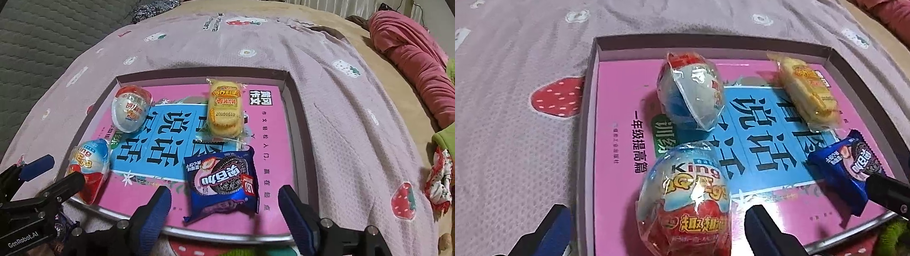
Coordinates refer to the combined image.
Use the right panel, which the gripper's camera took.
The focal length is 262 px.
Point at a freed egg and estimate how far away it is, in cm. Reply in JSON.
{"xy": [686, 207], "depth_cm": 12.3}
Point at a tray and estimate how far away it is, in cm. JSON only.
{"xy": [586, 187], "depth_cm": 15.6}
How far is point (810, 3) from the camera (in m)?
0.46
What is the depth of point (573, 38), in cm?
28.6
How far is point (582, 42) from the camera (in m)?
0.28
